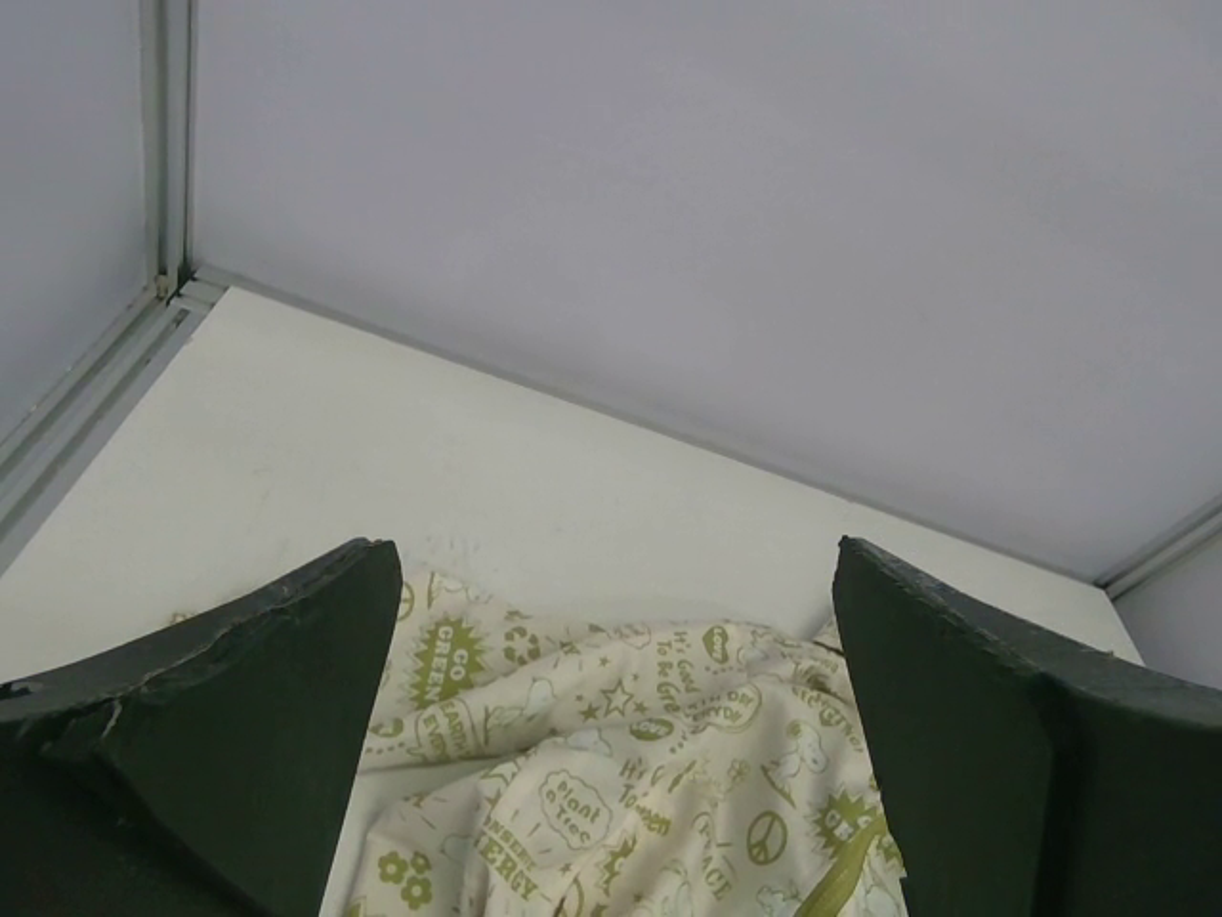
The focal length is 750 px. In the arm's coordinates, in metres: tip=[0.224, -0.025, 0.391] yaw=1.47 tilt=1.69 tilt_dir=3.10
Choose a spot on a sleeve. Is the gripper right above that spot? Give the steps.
Sleeve: pixel (575, 717)
Where the gripper would land: below the picture
Offset right in the picture ≈ 0.112 m
Offset up in the picture ≈ 0.154 m
Picture right, in the arm's axes = (cos(yaw), sin(yaw)) = (cos(1.47), sin(1.47)) = (0.101, 0.995)
Picture up, in the arm's axes = (-sin(yaw), cos(yaw)) = (-0.995, 0.101)
Move = offset right × picture right + offset up × picture up = 0.112 × (0.101, 0.995) + 0.154 × (-0.995, 0.101) = (-0.142, 0.127) m
New position = tip + move = (0.224, -0.025) + (-0.142, 0.127) = (0.082, 0.102) m
Distance to move = √((-0.142)² + 0.127²) = 0.191 m
Lined up (within 0.02 m)? 0.191 ≥ 0.02, so no
